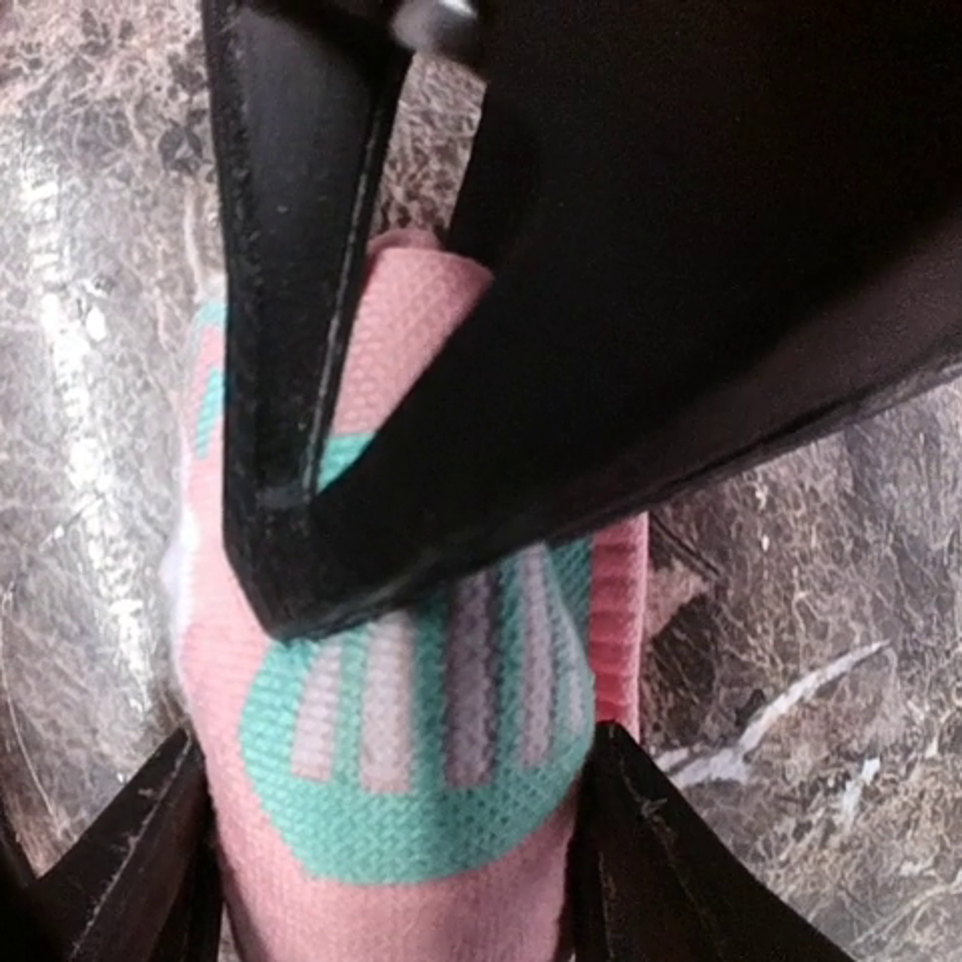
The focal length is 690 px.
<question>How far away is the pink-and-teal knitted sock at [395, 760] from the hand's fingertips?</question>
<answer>Looks like 2.0 cm.</answer>
